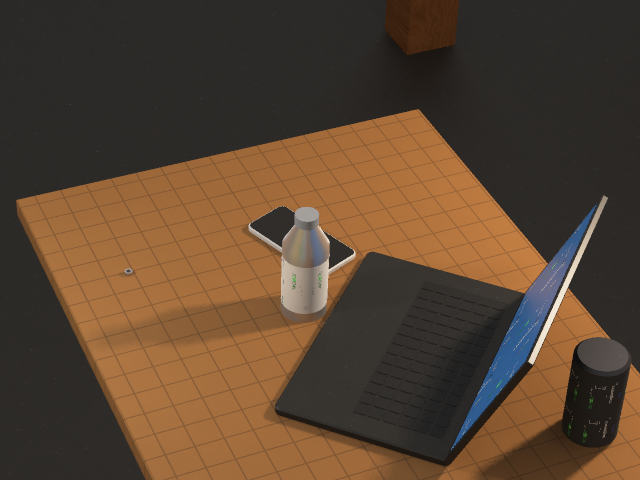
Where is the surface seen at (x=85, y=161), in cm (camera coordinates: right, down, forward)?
(-54.8, -18.3, 402.8)

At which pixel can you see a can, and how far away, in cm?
[596,392], 196.2 cm

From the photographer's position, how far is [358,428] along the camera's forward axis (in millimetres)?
2018

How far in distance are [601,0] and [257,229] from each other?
2595 mm

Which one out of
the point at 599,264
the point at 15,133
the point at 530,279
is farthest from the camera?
the point at 15,133

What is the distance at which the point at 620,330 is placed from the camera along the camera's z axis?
3.624 m

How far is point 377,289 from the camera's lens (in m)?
2.215

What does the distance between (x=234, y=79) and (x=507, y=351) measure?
238.3 cm

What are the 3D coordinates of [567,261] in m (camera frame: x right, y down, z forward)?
(0.290, 0.025, 2.020)

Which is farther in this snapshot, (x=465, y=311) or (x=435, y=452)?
(x=465, y=311)

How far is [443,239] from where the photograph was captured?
7.609 feet

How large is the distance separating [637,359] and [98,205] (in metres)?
1.565

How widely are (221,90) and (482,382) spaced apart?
7.559ft

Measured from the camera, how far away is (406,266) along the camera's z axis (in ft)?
7.392

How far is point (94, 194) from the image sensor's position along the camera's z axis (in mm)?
2371

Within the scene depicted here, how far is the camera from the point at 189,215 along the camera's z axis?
234.2 cm

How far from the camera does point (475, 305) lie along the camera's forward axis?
7.207 feet

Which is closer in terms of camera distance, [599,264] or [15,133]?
[599,264]
